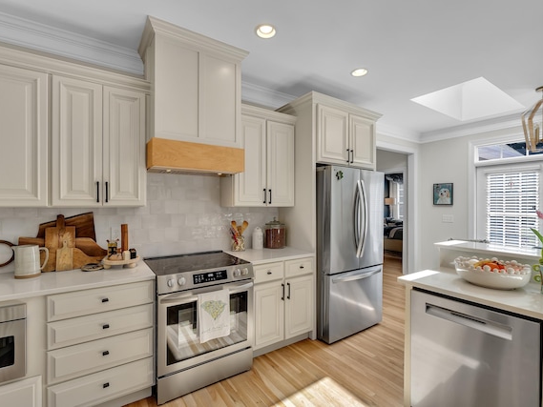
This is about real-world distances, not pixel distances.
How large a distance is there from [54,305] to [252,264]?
1.35 meters

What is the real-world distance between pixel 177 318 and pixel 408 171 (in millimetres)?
4754

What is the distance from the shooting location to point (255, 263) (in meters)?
2.40

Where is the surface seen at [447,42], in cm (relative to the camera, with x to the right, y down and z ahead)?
(140, -129, 224)

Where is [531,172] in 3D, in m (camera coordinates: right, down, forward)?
(3.64, -0.44, 3.99)

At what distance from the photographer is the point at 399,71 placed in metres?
2.74

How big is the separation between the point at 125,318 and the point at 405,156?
17.3ft

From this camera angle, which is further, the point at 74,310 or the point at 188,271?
the point at 188,271

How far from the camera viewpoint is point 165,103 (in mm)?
2079

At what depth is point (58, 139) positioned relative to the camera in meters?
1.87

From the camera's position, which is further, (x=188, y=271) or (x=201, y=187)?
(x=201, y=187)

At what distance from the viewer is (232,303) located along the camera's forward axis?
2.23 meters

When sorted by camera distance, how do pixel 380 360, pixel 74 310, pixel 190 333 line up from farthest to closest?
pixel 380 360, pixel 190 333, pixel 74 310

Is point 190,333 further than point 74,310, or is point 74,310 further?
point 190,333

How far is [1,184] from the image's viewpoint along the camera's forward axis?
170cm

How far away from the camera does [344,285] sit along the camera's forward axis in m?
2.88

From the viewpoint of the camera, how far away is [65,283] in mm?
1701

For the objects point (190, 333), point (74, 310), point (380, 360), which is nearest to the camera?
point (74, 310)

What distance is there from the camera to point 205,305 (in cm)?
205

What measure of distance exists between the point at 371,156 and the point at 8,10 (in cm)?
346

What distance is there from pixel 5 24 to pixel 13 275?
5.74 ft

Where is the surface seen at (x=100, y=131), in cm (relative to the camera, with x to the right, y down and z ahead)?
(-126, -53, 201)

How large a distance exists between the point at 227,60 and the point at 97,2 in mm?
950
